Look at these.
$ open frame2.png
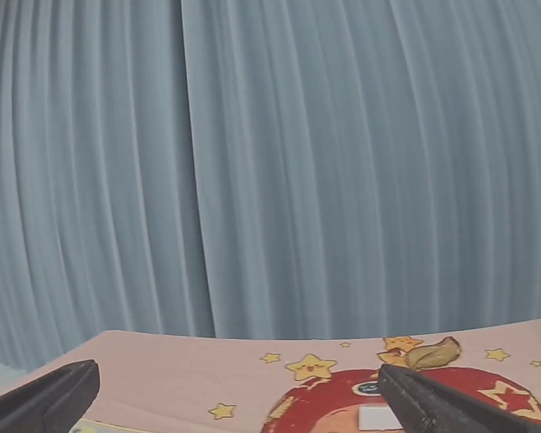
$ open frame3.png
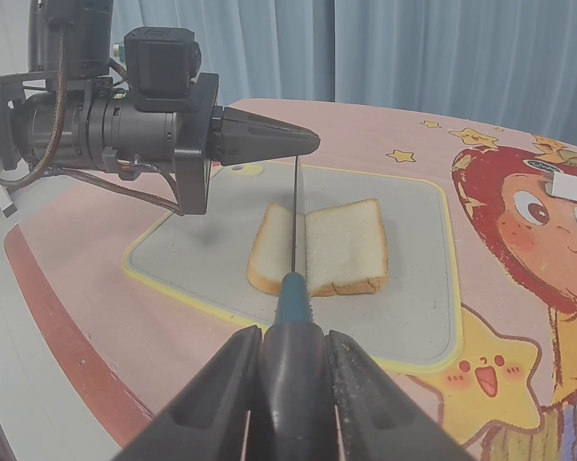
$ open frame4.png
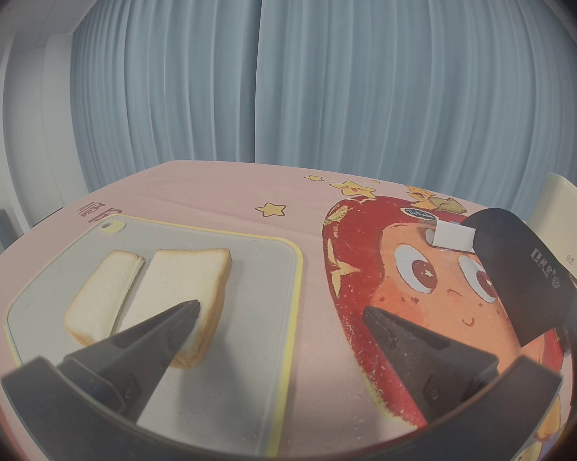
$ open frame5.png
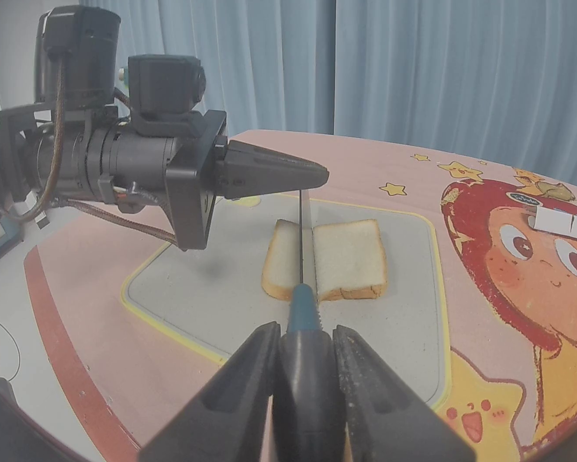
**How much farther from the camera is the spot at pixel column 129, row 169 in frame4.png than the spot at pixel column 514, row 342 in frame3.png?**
103.9 centimeters.

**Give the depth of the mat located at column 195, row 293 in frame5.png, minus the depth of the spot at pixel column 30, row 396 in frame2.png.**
11.3 centimeters.

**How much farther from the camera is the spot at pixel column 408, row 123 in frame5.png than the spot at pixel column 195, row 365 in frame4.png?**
70.2 centimeters.

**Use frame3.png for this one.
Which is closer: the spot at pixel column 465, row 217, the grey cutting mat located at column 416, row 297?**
The grey cutting mat located at column 416, row 297.

